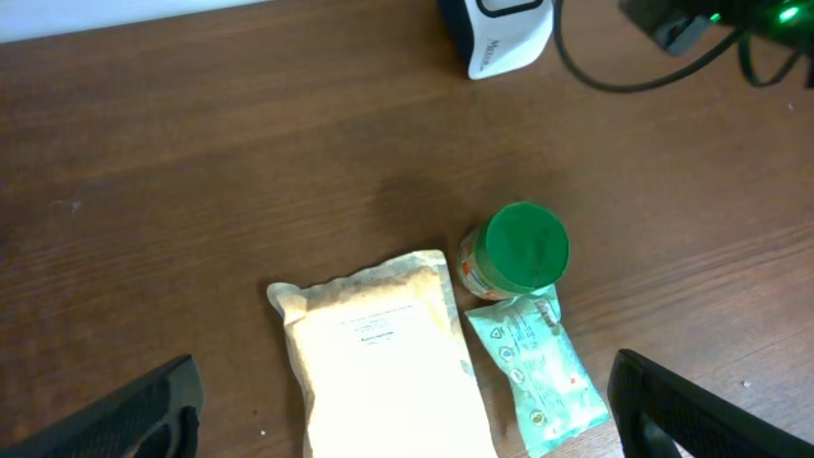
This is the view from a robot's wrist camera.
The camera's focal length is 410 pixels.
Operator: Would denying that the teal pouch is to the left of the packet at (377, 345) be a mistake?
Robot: no
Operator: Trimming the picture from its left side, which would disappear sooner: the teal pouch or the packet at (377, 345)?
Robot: the packet
